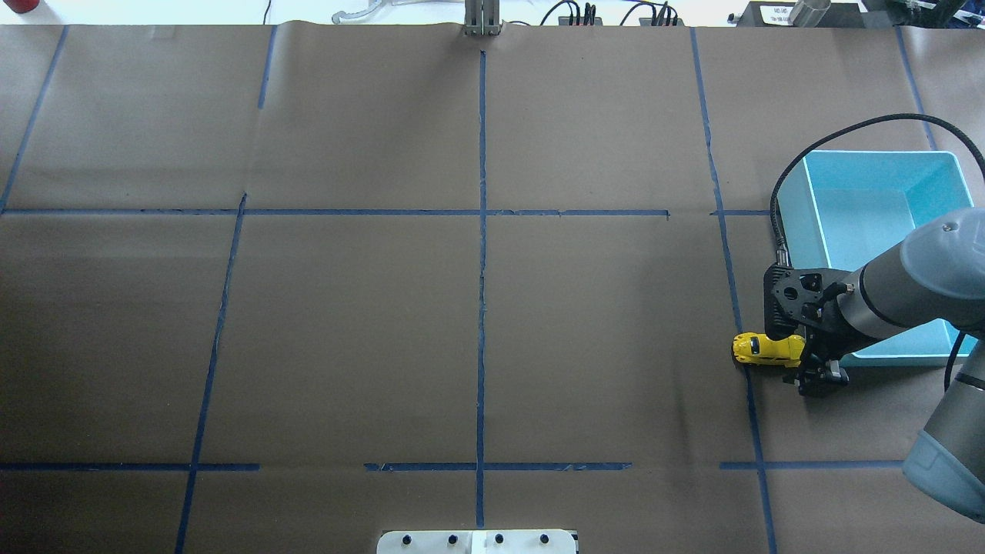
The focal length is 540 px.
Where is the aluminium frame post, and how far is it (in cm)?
(482, 18), 99.3 cm
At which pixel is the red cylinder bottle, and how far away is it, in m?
(19, 6), 1.163 m
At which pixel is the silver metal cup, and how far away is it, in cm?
(803, 13), 107.3 cm
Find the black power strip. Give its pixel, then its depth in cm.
(666, 18), 113.3 cm
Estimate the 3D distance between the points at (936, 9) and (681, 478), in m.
1.12
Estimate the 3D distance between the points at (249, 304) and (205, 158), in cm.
29.1
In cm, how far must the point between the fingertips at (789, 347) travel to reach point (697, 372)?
13.1
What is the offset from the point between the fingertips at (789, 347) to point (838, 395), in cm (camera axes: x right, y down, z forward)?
11.0, 8.1, 6.8
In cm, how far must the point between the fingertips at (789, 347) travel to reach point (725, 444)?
16.4
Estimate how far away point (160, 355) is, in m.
0.81
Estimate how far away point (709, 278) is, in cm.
86.0
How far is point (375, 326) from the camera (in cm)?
82.7
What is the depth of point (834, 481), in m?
0.76
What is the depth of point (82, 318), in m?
0.82
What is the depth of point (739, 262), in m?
0.87
